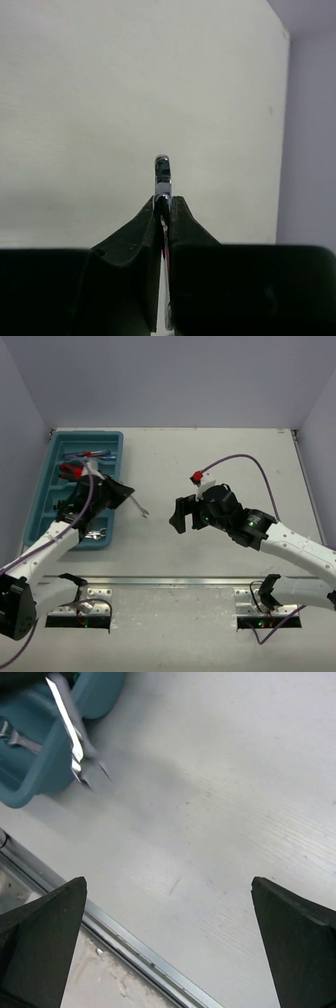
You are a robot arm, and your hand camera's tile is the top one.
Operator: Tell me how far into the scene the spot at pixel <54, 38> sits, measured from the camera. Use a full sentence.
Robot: The estimated depth of the spot at pixel <54, 38> from the camera is 27.6 cm.
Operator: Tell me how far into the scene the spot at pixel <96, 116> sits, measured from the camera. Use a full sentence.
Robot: The estimated depth of the spot at pixel <96, 116> from the camera is 31.5 cm.
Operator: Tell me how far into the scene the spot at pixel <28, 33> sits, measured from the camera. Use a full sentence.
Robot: The estimated depth of the spot at pixel <28, 33> from the camera is 25.8 cm.
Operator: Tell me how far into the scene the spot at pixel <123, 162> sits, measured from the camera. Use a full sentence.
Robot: The estimated depth of the spot at pixel <123, 162> from the camera is 34.4 cm.
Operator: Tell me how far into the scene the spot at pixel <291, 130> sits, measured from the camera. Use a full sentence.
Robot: The estimated depth of the spot at pixel <291, 130> from the camera is 79.4 cm.
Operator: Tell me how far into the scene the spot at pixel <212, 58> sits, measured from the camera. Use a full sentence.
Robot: The estimated depth of the spot at pixel <212, 58> from the camera is 48.6 cm.
